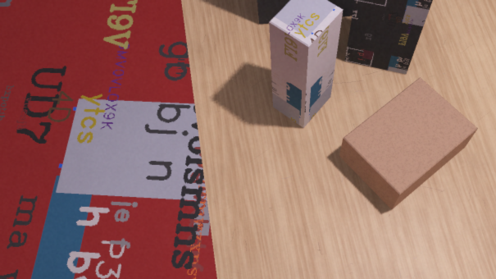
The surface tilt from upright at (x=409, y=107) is 90°.
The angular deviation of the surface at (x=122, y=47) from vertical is 90°.
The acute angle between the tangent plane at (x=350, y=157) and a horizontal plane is 90°.
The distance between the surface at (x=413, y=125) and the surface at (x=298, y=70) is 99 mm.
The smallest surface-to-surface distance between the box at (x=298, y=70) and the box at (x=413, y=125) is 37 mm.
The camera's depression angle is 64°.
